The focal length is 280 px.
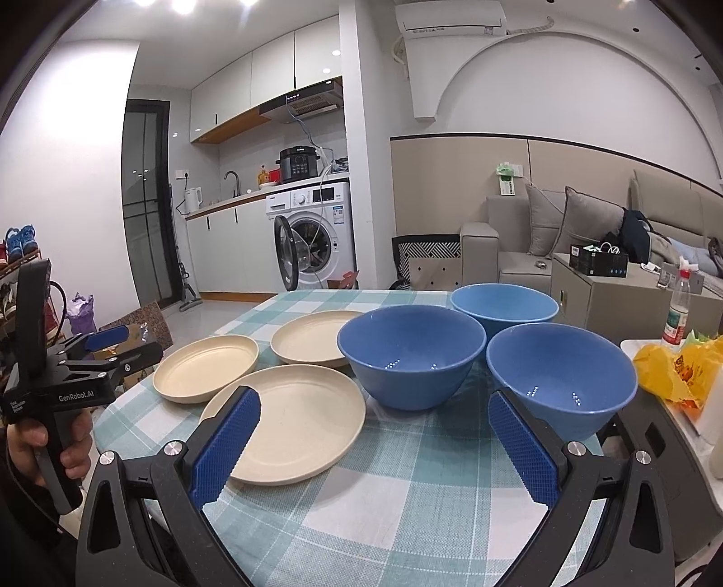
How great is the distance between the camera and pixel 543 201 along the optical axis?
1.397m

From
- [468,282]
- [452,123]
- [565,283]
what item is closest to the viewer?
[565,283]

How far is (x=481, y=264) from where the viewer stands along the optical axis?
1244mm

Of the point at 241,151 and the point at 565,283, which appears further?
the point at 241,151

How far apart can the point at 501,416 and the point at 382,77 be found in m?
2.306

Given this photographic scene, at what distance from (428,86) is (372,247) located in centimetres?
134.7

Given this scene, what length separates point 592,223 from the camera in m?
1.105

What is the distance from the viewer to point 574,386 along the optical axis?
262mm

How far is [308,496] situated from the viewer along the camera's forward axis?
0.203m

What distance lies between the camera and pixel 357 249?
1687 millimetres

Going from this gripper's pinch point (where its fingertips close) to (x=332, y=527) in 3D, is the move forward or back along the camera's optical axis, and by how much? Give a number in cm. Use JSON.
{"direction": "forward", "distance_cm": 4.4}

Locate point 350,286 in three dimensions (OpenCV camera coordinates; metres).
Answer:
(-0.145, -0.155, 1.686)

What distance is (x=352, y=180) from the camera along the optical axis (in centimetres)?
152.8

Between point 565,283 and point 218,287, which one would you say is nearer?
point 565,283

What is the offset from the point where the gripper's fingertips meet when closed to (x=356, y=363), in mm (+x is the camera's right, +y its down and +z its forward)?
(-18, 12, 130)

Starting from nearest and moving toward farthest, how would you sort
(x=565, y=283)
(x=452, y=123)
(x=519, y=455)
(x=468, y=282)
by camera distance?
1. (x=519, y=455)
2. (x=565, y=283)
3. (x=468, y=282)
4. (x=452, y=123)

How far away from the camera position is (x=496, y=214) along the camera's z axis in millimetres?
1683

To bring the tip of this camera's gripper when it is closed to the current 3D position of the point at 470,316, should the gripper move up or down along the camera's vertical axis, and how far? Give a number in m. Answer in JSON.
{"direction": "up", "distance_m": 0.031}

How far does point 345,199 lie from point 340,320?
48.87 inches

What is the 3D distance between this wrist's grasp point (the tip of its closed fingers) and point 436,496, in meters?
0.150

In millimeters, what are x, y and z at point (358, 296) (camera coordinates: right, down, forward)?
(-43, -42, 723)

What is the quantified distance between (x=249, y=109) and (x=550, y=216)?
2.440 meters

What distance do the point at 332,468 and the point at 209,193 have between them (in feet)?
10.225

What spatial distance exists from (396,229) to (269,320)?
1.674 metres

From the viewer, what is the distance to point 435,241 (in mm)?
2011

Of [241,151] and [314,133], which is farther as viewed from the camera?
[241,151]

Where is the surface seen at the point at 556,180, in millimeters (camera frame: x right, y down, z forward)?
(1319, -960, 1524)
